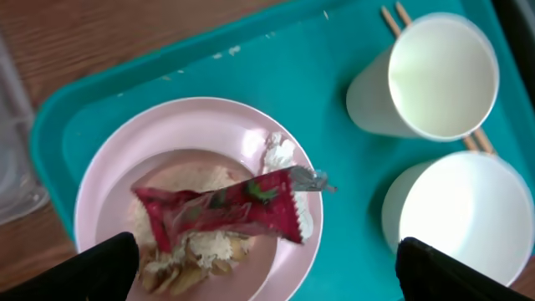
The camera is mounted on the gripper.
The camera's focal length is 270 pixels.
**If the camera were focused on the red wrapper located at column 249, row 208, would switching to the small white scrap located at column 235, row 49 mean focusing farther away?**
Yes

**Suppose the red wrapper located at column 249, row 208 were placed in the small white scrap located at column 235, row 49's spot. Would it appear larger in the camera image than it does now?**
No

